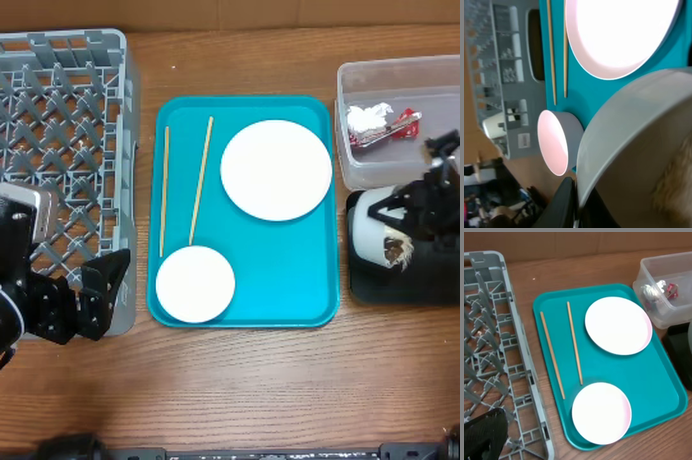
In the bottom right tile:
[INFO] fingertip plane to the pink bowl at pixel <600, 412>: 269 millimeters
